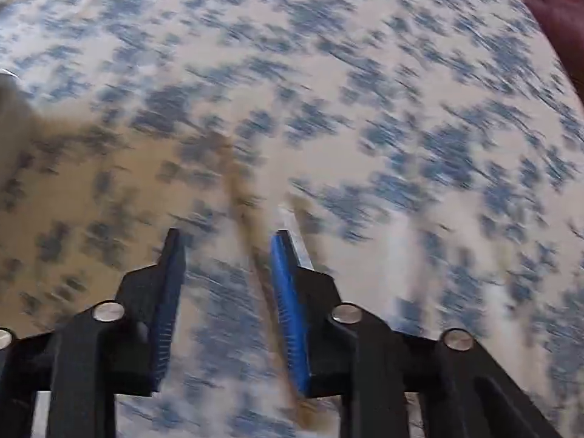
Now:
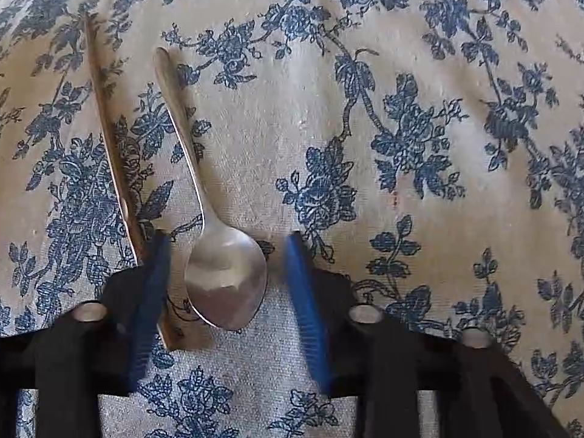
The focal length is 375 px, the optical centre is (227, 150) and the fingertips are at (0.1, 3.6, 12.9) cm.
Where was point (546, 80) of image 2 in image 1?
[554, 255]
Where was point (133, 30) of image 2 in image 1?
[267, 169]
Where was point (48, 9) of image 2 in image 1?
[167, 109]
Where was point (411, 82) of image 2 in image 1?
[468, 255]
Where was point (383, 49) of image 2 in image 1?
[453, 226]
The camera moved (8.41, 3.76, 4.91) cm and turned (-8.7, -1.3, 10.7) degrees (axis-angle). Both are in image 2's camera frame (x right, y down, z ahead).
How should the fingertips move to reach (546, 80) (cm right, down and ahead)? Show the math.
Match in image 1: (554, 255)
Lens distortion: too large to triangulate
Estimated depth ≈ 13.6 cm
Right of the camera ≈ 16.2 cm
Down from the camera ≈ -3.6 cm
From the fingertips = (right, down, depth) - fingertips = (16.2, -3.6, 13.6) - (0.1, 3.6, 12.9) = (16.1, -7.2, 0.7) cm
Would closing now pinch that exact spot? no
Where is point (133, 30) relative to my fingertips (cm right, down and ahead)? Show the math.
Match in image 1: (267, 169)
Lens distortion: small
Without the rotation = (267, 169) rotated by (8.7, 1.3, -10.7) degrees = (273, 104)
Shift in x = 273 - 133 = 140 px
Pixels from centre = 273 - 227 = 46 px
Depth = (focal length · move right - pixels from centre · move ahead) / shift = (375 · 8.41 - 46 · 4.91) / 140 = (3153.75 - 225.86) / 140 = 2927.89 / 140 = 20.9 cm
Right of the camera ≈ -5.6 cm
Down from the camera ≈ -7.1 cm
From the fingertips = (right, down, depth) - fingertips = (-5.6, -7.1, 20.9) - (0.1, 3.6, 12.9) = (-5.7, -10.7, 8.0) cm
Would closing now pinch that exact spot? no
